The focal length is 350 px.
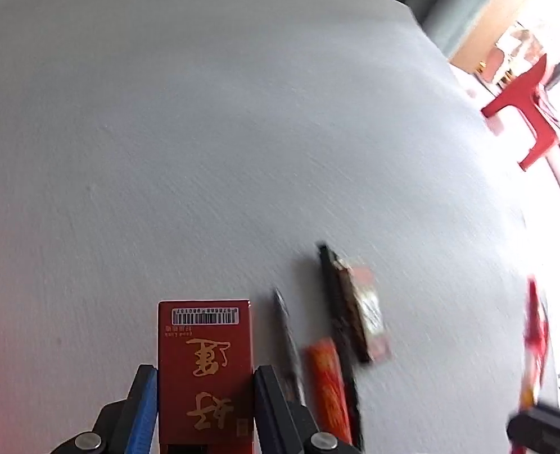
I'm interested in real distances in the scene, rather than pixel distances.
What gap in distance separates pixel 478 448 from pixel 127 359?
30.2 cm

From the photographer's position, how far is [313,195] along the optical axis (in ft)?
0.865

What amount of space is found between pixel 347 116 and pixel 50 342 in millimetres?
306

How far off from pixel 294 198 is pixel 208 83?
0.130 m

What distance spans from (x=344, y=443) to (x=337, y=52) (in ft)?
1.284

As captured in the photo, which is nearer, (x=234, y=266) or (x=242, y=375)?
(x=242, y=375)

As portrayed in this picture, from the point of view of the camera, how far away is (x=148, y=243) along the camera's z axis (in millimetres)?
209

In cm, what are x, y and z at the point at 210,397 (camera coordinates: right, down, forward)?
(-2.2, 5.6, 10.2)

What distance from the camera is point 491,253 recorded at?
1.030ft

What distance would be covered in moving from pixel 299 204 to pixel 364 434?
6.68 inches

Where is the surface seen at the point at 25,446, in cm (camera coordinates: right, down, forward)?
(-14.7, 12.7, 13.1)

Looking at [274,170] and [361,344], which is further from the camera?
[274,170]

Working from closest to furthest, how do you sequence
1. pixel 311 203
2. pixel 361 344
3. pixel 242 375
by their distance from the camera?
pixel 242 375
pixel 361 344
pixel 311 203

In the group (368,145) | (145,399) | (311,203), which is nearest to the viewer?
(145,399)

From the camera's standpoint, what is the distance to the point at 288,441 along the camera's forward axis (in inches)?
2.89

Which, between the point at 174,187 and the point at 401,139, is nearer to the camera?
the point at 174,187

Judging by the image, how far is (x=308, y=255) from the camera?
0.241 m

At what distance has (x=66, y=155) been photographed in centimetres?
21.8

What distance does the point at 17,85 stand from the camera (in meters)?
0.232

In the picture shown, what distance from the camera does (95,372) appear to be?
6.56 inches

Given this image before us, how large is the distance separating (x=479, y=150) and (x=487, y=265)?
16.2 cm

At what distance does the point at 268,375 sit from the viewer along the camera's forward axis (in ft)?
0.343

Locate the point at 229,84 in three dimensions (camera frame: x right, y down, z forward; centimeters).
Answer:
(-3.9, -12.9, 29.0)
